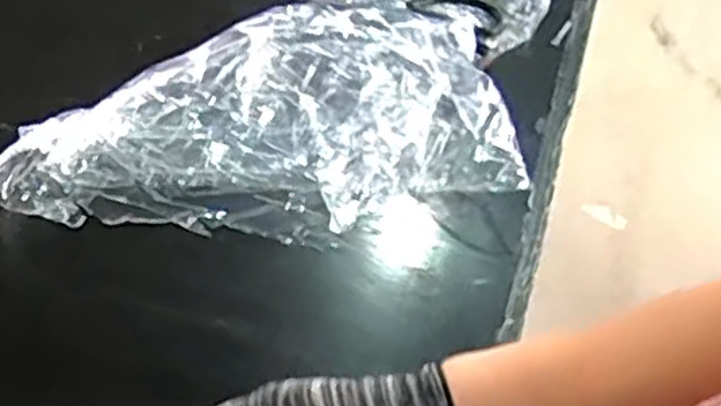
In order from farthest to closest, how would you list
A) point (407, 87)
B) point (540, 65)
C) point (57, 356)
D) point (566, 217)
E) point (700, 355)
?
1. point (566, 217)
2. point (540, 65)
3. point (407, 87)
4. point (57, 356)
5. point (700, 355)

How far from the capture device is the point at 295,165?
31.01 inches

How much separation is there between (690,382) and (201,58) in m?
0.561

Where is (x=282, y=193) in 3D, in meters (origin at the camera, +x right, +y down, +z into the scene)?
(-0.073, -0.009, 0.772)

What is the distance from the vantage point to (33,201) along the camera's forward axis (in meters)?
0.739

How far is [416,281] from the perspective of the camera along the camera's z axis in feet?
2.433

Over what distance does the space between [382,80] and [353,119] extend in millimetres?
46

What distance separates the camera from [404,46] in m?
0.806

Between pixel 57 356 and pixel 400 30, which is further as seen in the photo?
pixel 400 30

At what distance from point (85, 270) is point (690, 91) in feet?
5.152

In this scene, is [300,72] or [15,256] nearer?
[15,256]

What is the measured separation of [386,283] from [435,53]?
21.9 cm

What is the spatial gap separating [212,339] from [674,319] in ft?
1.222

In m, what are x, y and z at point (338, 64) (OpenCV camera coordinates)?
(-0.024, -0.133, 0.830)

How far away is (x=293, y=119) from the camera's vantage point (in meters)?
0.803

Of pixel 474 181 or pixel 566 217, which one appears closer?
pixel 474 181

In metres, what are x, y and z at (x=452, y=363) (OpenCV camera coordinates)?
(0.052, 0.093, 0.488)

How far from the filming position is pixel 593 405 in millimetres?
457

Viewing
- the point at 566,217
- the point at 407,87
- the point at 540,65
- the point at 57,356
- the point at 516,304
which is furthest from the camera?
the point at 566,217

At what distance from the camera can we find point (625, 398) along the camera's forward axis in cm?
45.2

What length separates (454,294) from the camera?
73.7cm

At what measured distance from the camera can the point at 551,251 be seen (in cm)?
168.1

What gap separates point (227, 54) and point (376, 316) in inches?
12.11
